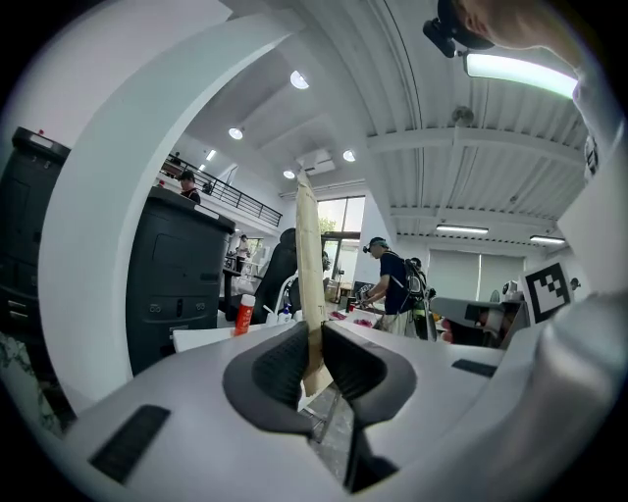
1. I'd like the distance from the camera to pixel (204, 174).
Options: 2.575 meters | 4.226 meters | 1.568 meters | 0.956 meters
4.226 meters
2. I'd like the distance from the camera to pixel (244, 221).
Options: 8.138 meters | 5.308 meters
5.308 meters
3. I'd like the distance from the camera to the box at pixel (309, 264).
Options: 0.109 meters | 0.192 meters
0.109 meters
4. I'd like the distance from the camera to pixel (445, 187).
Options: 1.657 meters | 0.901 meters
1.657 meters
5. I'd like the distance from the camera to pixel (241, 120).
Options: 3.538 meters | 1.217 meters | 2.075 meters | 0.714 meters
3.538 meters
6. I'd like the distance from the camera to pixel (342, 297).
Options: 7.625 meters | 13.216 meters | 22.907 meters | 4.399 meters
4.399 meters
